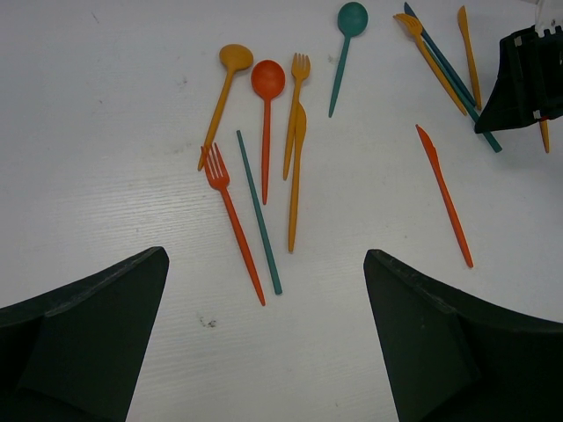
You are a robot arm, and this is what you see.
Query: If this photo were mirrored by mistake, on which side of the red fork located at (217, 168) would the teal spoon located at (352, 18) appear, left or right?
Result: left
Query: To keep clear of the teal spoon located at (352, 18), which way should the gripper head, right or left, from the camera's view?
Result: left
